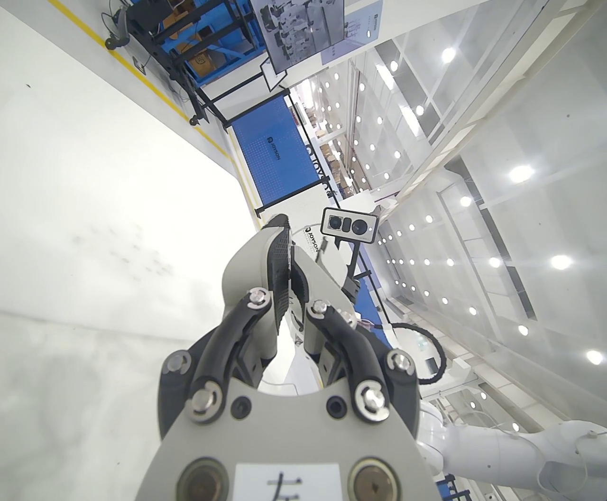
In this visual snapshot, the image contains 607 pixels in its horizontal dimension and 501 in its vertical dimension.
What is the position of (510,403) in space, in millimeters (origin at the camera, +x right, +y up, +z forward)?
(4714, -3329, 4500)

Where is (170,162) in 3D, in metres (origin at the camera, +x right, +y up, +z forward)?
(-0.224, 0.160, 0.400)

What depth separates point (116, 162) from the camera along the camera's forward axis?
278 millimetres

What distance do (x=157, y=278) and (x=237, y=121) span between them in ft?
12.49

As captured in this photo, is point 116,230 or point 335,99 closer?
point 116,230

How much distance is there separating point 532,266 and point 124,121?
17.801 ft

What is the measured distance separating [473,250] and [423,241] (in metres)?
1.50

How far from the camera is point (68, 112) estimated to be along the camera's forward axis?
23.0 centimetres

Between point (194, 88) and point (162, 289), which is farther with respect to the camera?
point (194, 88)

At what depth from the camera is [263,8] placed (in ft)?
5.74

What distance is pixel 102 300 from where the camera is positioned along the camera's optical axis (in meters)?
0.21

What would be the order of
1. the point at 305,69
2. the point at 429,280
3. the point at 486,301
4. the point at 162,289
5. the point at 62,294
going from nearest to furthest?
the point at 62,294, the point at 162,289, the point at 305,69, the point at 486,301, the point at 429,280

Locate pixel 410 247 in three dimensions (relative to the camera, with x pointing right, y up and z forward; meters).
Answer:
(3.520, 0.114, 6.818)

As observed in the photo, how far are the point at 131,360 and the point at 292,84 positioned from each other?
3.82 meters

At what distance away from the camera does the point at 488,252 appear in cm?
441.2

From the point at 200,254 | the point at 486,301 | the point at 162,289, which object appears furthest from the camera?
the point at 486,301

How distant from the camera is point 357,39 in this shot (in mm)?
2848

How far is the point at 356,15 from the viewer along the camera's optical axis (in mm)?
2513

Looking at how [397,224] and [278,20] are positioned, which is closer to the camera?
[278,20]

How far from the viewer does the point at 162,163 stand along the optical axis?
376 millimetres

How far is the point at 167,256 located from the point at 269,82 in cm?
306.6

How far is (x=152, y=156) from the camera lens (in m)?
0.36

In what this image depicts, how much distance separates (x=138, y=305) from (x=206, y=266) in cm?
15.9
